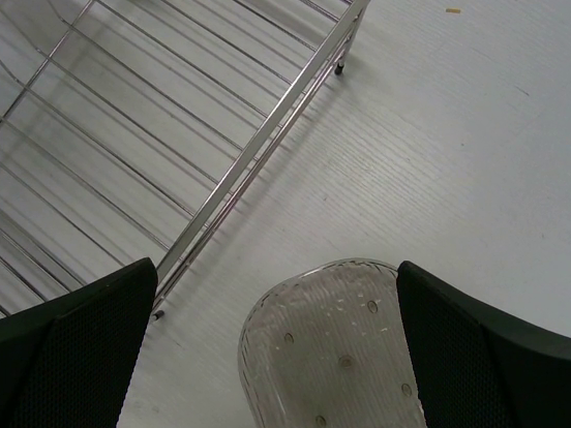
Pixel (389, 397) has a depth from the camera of 28.3 cm.
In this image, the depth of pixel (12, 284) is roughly 33.6 cm.
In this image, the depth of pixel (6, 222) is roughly 34.5 cm.
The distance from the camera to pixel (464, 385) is 9.0 cm.
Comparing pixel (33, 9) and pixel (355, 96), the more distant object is pixel (33, 9).
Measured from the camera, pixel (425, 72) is 31.2 cm away.
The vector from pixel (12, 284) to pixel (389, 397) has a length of 31.4 cm.
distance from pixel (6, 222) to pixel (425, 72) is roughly 36.6 cm
